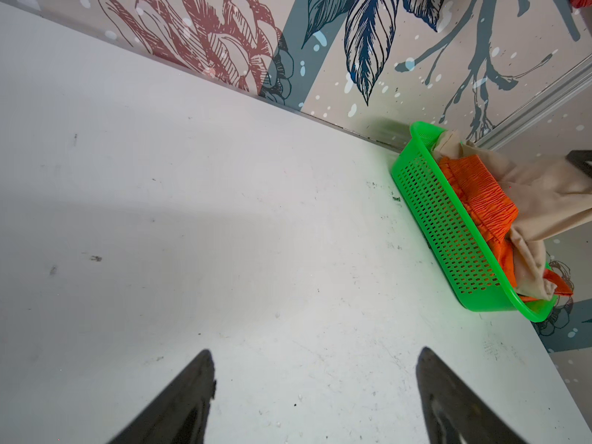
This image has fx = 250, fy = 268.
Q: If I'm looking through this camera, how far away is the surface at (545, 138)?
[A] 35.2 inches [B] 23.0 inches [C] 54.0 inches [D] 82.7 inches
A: [B] 23.0 inches
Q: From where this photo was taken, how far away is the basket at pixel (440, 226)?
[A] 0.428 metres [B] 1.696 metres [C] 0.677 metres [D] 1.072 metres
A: [A] 0.428 metres
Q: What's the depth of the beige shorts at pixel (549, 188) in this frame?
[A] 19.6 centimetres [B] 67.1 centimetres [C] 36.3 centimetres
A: [C] 36.3 centimetres
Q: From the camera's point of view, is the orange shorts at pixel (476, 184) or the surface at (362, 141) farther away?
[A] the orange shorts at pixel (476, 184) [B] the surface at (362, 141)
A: [B] the surface at (362, 141)
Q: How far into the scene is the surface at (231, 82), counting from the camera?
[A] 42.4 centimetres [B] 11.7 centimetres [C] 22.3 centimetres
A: [A] 42.4 centimetres
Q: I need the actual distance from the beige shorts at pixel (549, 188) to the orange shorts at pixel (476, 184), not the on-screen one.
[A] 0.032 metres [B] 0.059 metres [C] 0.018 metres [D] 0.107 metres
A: [D] 0.107 metres
